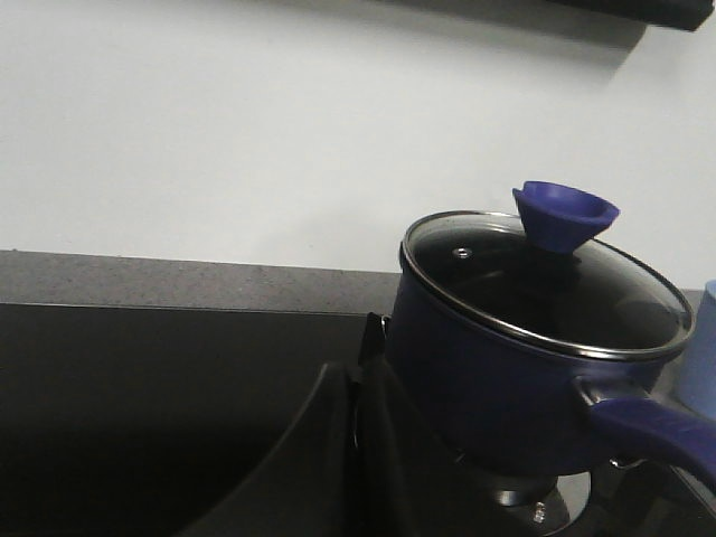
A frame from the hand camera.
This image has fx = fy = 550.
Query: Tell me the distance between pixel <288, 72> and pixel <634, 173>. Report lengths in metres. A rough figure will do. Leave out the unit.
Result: 0.40
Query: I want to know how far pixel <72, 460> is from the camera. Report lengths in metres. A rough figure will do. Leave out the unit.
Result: 0.33
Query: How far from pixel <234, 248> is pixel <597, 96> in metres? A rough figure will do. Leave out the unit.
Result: 0.41
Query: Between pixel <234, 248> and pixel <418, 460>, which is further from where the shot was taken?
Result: pixel <234, 248>
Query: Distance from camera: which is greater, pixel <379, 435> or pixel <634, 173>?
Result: pixel <634, 173>
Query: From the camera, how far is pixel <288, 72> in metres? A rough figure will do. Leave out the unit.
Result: 0.50
